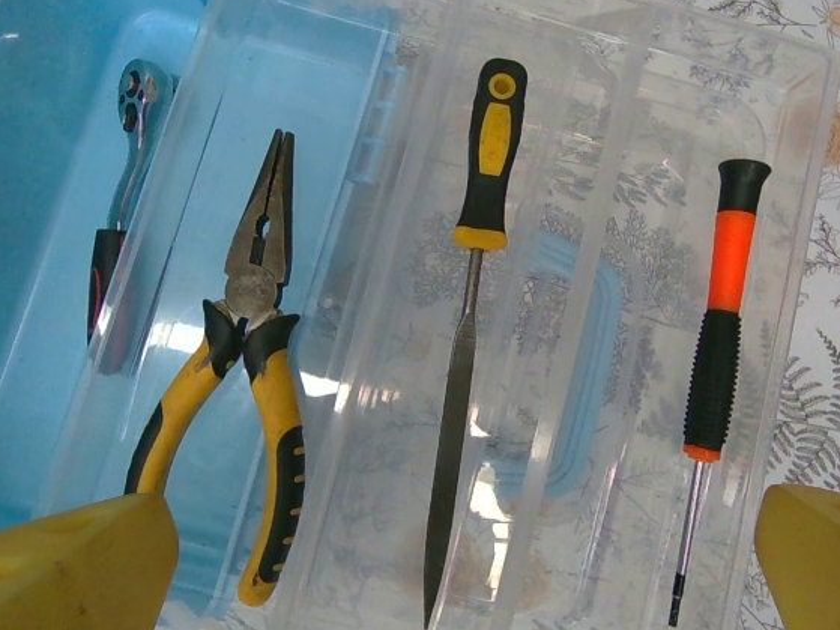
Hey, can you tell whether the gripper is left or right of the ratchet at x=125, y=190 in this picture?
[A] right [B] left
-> A
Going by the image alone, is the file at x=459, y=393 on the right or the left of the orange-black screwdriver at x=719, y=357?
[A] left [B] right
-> A
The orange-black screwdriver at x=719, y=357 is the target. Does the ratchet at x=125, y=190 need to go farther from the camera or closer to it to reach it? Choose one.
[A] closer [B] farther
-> A
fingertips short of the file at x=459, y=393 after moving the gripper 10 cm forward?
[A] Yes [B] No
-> B
